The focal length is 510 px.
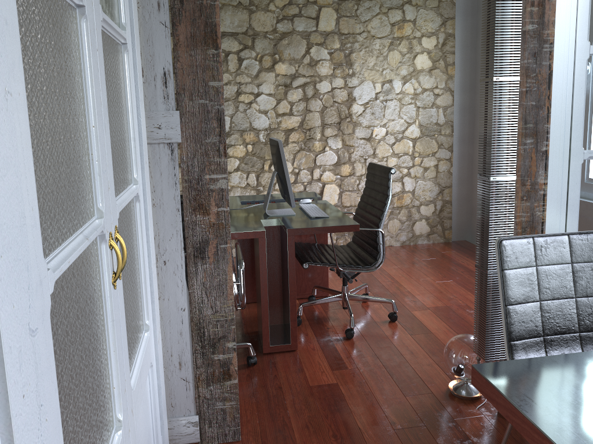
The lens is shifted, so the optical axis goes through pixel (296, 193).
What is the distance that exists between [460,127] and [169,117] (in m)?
3.94

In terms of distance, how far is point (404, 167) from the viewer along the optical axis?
16.9 feet

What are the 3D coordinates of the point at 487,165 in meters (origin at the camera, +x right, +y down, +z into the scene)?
(0.80, -0.12, 2.15)

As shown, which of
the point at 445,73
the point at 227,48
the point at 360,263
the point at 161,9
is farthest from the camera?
the point at 445,73

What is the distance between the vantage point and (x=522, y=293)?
1.80 meters

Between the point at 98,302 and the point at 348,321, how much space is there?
2.59 metres

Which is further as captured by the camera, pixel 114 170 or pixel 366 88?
pixel 366 88

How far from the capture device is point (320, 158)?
499 centimetres

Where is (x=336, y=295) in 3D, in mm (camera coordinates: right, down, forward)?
(269, 684, 3424)

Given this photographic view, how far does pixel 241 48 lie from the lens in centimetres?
473

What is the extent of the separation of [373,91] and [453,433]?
3456 millimetres

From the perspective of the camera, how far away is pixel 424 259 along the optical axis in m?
4.75

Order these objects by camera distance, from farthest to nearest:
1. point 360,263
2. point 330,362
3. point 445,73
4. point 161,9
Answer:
point 445,73, point 360,263, point 330,362, point 161,9

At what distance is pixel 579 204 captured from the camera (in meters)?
2.20

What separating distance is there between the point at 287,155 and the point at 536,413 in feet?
12.8

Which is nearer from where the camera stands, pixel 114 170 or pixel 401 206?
pixel 114 170

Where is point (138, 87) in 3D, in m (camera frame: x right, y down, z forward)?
(-0.48, -0.32, 1.55)

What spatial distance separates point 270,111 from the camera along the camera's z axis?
15.9 ft

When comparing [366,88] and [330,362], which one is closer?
[330,362]

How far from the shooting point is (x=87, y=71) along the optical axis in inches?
38.3

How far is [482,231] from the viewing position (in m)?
2.17

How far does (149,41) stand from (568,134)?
1723mm

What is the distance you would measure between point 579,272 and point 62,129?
1.77 meters
